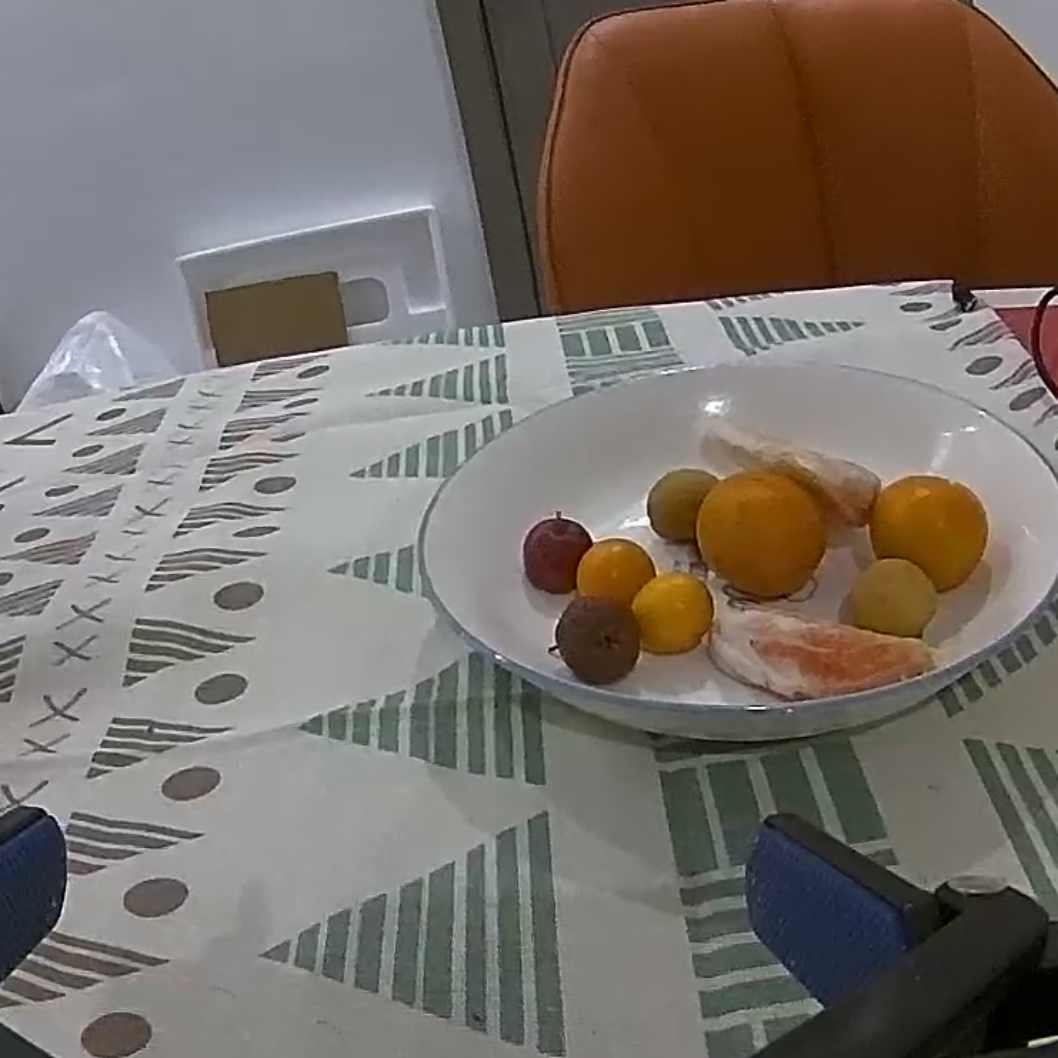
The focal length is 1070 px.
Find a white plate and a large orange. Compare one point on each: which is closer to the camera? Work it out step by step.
White plate: pixel (587, 461), depth: about 39.2 cm
Large orange: pixel (763, 538), depth: about 31.3 cm
Comparison: 31.3 < 39.2
Answer: large orange
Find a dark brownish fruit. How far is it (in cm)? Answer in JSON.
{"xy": [596, 641], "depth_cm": 30.0}
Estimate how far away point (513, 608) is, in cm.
33.7
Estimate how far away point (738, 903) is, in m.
0.238
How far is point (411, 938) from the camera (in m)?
0.252
